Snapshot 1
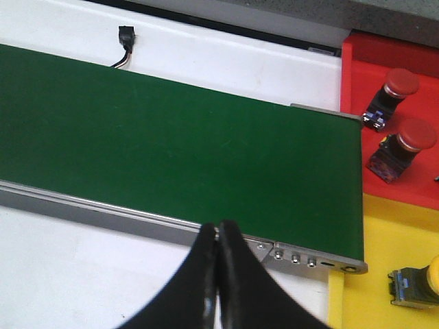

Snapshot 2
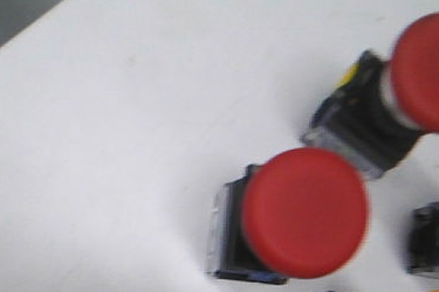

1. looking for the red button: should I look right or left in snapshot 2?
right
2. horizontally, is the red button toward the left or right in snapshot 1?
right
